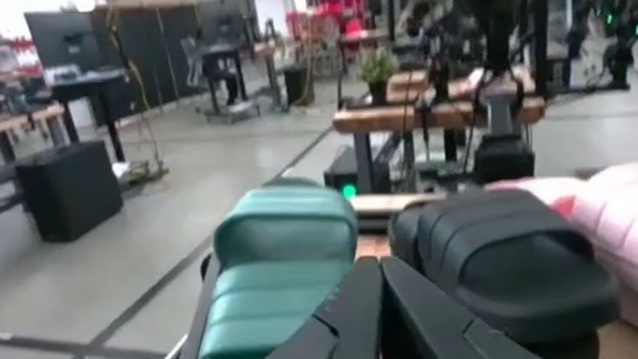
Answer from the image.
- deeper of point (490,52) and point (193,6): Point (193,6).
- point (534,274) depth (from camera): 0.25 m.
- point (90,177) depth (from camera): 3.36 m.
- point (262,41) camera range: 5.89 m.
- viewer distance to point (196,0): 5.65 m.
